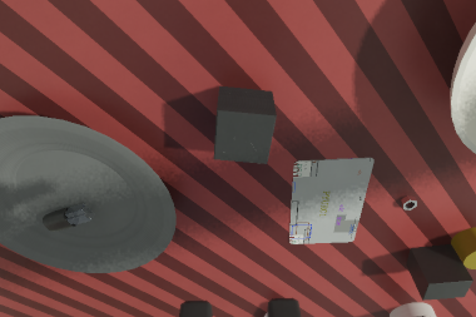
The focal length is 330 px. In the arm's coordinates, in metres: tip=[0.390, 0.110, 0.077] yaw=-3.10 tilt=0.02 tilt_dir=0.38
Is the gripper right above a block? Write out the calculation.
Block: pixel (244, 124)
Spot straight below the gripper: (239, 145)
Error right in the picture ≈ 0.002 m
Error up in the picture ≈ 0.012 m
Picture right, in the arm's axes = (cos(yaw), sin(yaw)) = (cos(-3.10), sin(-3.10)) = (-0.999, -0.042)
Picture up, in the arm's axes = (-sin(yaw), cos(yaw)) = (0.042, -0.999)
Move = error right × picture right + error up × picture up = 0.002 × (-0.999, -0.042) + 0.012 × (0.042, -0.999) = (-0.001, -0.012) m
Goal = tip + move = (0.390, 0.110) + (-0.001, -0.012) = (0.389, 0.098) m
Length of the move = √((-0.001)² + (-0.012)²) = 0.012 m
Lined up (within 0.02 m)? 0.012 < 0.02, so yes
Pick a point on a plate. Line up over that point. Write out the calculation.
Plate: pixel (58, 176)
Spot straight below the gripper: (239, 145)
Error right in the picture ≈ -0.125 m
Error up in the picture ≈ -0.042 m
Picture right, in the arm's axes = (cos(yaw), sin(yaw)) = (cos(-3.10), sin(-3.10)) = (-0.999, -0.042)
Picture up, in the arm's axes = (-sin(yaw), cos(yaw)) = (0.042, -0.999)
Move = error right × picture right + error up × picture up = -0.125 × (-0.999, -0.042) + (-0.042) × (0.042, -0.999) = (0.123, 0.047) m
Goal = tip + move = (0.390, 0.110) + (0.123, 0.047) = (0.513, 0.157) m
Length of the move = √(0.123² + 0.047²) = 0.132 m
Already lined up (within 0.02 m)? 0.132 ≥ 0.02, so no
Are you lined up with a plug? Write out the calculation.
Plug: pixel (68, 217)
Spot straight below the gripper: (239, 145)
Error right in the picture ≈ -0.125 m
Error up in the picture ≈ -0.072 m
Picture right, in the arm's axes = (cos(yaw), sin(yaw)) = (cos(-3.10), sin(-3.10)) = (-0.999, -0.042)
Picture up, in the arm's axes = (-sin(yaw), cos(yaw)) = (0.042, -0.999)
Move = error right × picture right + error up × picture up = -0.125 × (-0.999, -0.042) + (-0.072) × (0.042, -0.999) = (0.122, 0.077) m
Goal = tip + move = (0.390, 0.110) + (0.122, 0.077) = (0.512, 0.187) m
Length of the move = √(0.122² + 0.077²) = 0.144 m
Lined up (within 0.02 m)? 0.144 ≥ 0.02, so no
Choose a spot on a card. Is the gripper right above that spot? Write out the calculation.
Card: pixel (327, 199)
Spot straight below the gripper: (239, 145)
Error right in the picture ≈ 0.064 m
Error up in the picture ≈ -0.068 m
Picture right, in the arm's axes = (cos(yaw), sin(yaw)) = (cos(-3.10), sin(-3.10)) = (-0.999, -0.042)
Picture up, in the arm's axes = (-sin(yaw), cos(yaw)) = (0.042, -0.999)
Move = error right × picture right + error up × picture up = 0.064 × (-0.999, -0.042) + (-0.068) × (0.042, -0.999) = (-0.067, 0.065) m
Goal = tip + move = (0.390, 0.110) + (-0.067, 0.065) = (0.323, 0.175) m
Length of the move = √((-0.067)² + 0.065²) = 0.093 m
Lined up (within 0.02 m)? 0.093 ≥ 0.02, so no
